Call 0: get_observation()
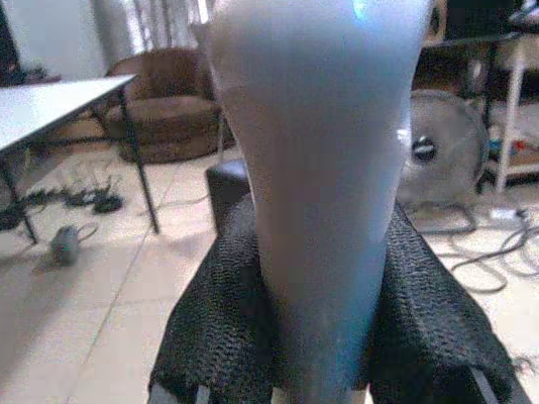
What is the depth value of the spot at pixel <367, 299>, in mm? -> 61mm
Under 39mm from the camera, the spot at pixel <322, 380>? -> nope
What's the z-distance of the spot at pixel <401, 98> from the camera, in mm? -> 62mm
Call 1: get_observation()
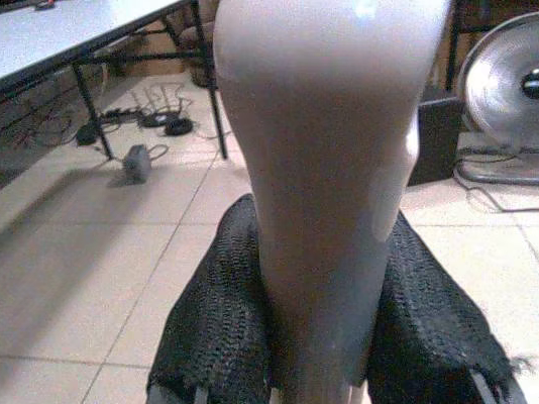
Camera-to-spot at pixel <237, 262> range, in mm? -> 66mm
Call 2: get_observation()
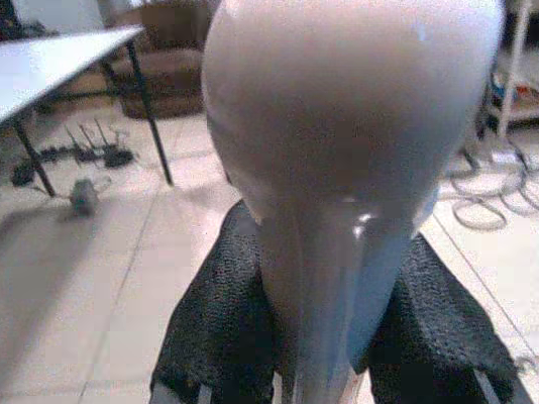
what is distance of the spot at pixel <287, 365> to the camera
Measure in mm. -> 68mm
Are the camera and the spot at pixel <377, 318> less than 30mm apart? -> nope
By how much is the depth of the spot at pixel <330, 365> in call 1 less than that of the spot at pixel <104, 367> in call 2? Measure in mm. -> 935mm
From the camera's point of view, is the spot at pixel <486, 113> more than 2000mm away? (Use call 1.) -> nope
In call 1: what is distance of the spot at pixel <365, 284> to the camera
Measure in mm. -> 59mm
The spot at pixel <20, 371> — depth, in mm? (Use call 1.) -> 930mm
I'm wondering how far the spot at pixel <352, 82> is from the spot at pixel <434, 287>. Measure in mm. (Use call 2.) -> 33mm
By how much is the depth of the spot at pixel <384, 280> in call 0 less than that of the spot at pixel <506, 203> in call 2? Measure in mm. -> 1267mm
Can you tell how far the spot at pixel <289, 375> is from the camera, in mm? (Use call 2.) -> 69mm
